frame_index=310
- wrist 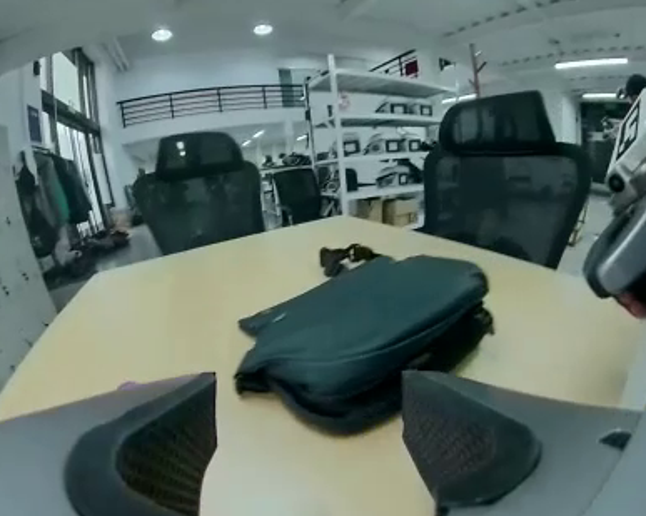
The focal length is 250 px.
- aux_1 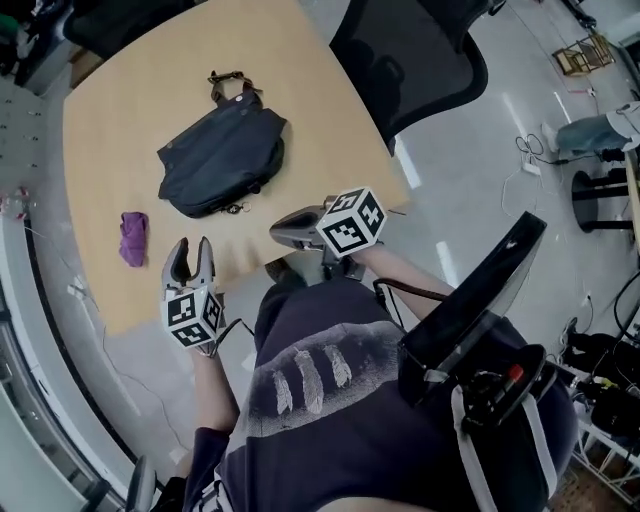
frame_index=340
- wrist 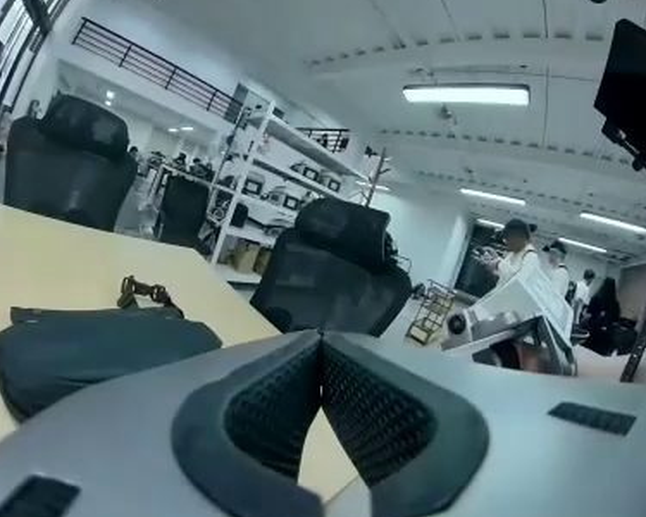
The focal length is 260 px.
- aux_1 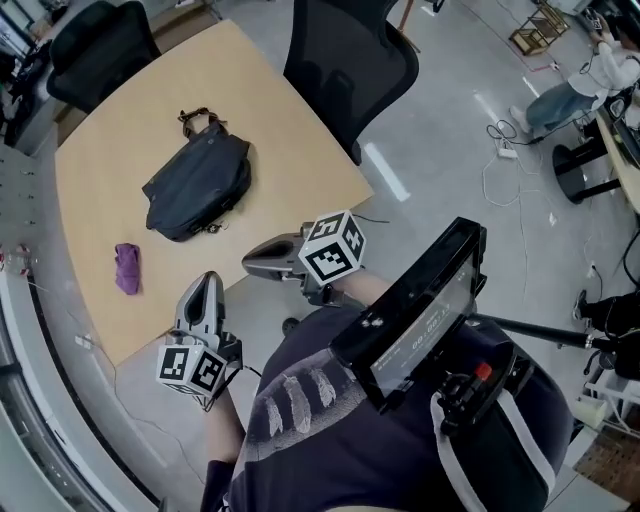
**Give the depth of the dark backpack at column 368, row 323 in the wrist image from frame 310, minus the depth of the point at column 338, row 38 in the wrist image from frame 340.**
-70.5 inches

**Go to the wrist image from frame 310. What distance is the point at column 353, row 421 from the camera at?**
8.1 inches

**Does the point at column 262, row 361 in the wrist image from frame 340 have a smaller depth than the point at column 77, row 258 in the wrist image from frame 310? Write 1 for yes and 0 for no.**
1

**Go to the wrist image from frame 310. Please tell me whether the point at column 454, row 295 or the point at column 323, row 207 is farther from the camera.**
the point at column 323, row 207

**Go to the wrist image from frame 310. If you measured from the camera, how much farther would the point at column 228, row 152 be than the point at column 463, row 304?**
26.7 inches

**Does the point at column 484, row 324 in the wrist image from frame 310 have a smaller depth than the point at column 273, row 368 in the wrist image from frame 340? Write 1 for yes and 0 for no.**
0

